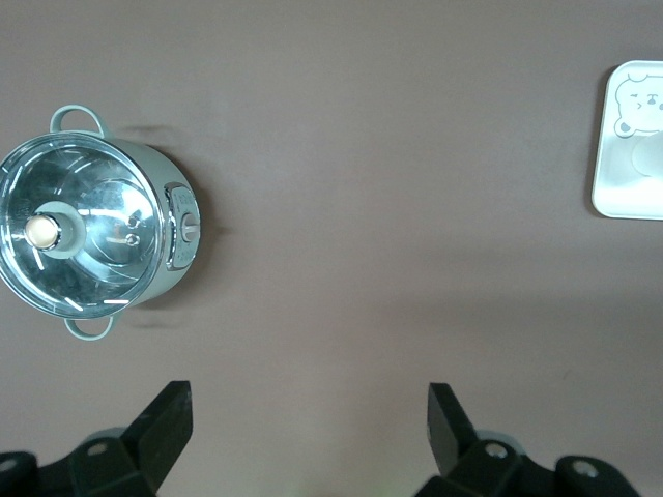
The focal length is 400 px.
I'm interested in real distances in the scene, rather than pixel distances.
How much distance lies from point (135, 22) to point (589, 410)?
936 millimetres

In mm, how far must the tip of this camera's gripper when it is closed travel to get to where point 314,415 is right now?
548

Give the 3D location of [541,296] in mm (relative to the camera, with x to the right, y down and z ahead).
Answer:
(321, 68, 622)

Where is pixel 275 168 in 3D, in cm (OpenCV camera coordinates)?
(-9.2, -13.1, 61.9)

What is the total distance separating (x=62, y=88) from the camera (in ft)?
2.039

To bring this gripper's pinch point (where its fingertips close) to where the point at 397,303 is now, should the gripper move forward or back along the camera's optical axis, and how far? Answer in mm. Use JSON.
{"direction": "forward", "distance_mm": 472}

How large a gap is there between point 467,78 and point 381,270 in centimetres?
31.2

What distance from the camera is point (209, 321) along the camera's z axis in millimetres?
659

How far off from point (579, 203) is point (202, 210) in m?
0.579

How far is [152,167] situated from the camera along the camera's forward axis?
52.7 centimetres

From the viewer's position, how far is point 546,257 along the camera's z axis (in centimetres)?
61.3

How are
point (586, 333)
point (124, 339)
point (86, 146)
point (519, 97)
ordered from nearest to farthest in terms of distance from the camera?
point (86, 146)
point (519, 97)
point (586, 333)
point (124, 339)

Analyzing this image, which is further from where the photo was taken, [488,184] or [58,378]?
[58,378]

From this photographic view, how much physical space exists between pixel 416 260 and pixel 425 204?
0.285 feet

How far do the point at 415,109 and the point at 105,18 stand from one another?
49.0cm

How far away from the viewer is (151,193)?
1.635 feet

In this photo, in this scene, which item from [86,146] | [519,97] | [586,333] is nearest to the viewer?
[86,146]

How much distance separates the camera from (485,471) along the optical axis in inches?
3.79

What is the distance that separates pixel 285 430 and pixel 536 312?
452 mm

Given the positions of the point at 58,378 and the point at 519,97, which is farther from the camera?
the point at 58,378

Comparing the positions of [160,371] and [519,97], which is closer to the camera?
[519,97]

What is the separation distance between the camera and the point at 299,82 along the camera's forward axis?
1.967ft

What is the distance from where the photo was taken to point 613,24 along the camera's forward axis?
1.849 ft

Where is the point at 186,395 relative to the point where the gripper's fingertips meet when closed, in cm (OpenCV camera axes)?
(-4.5, -0.9, -1.5)

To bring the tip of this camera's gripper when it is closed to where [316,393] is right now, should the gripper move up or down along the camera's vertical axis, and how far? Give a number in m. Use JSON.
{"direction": "down", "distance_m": 0.172}

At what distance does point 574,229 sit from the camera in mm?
605

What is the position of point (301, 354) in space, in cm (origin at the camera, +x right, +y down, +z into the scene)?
(-5.4, 16.6, 65.7)
